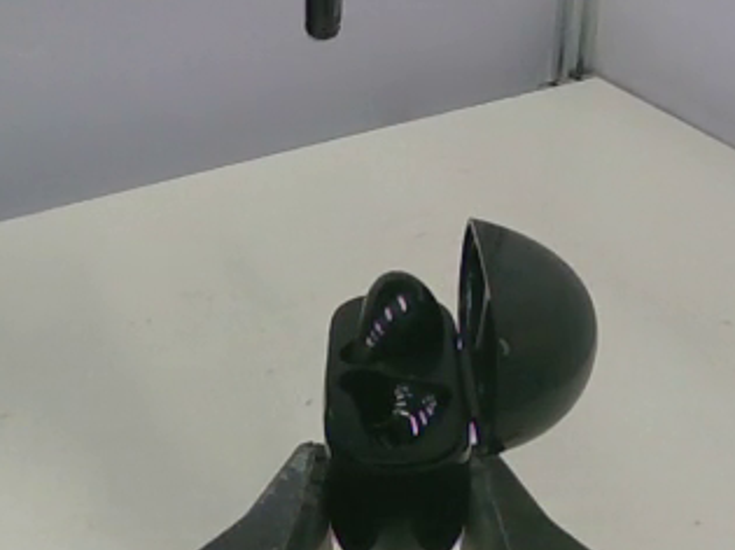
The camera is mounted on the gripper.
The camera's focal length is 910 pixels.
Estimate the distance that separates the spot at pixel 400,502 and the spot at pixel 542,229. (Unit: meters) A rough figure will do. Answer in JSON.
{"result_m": 0.53}
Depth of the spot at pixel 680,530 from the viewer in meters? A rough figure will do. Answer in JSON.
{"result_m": 0.41}
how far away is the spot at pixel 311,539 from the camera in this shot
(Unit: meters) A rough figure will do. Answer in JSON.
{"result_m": 0.10}
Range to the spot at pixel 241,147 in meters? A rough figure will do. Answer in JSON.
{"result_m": 0.83}
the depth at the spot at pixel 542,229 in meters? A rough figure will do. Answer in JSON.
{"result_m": 0.64}
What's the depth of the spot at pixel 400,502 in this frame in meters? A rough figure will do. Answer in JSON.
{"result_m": 0.12}
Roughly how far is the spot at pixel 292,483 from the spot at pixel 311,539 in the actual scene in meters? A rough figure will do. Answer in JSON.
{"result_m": 0.02}
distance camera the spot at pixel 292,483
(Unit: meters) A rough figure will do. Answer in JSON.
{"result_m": 0.12}
